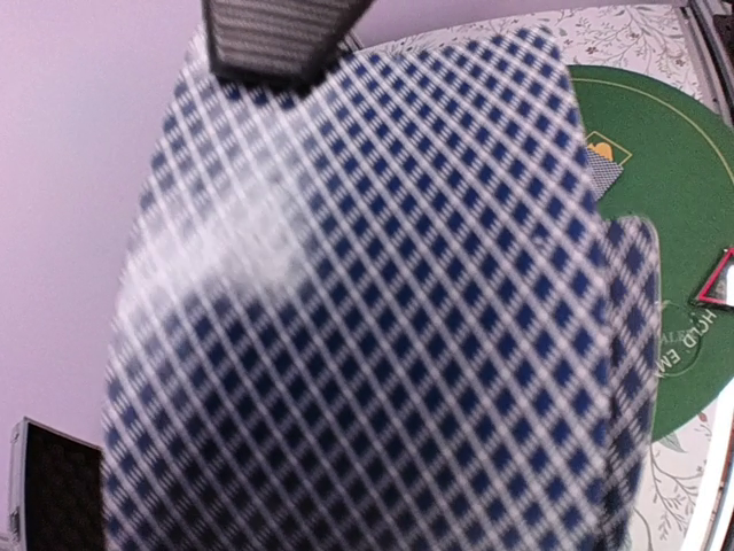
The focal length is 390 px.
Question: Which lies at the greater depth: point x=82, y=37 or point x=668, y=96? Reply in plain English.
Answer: Point x=82, y=37 is the more distant one.

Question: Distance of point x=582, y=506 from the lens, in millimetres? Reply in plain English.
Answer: 34 mm or so.

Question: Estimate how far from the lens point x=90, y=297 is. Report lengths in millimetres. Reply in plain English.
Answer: It's about 483 mm away.

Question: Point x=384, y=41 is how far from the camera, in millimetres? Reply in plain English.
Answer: Roughly 795 mm.

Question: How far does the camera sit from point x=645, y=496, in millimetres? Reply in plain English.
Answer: Somewhere near 195 mm.

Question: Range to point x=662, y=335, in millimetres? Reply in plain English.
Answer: I'd estimate 239 mm.

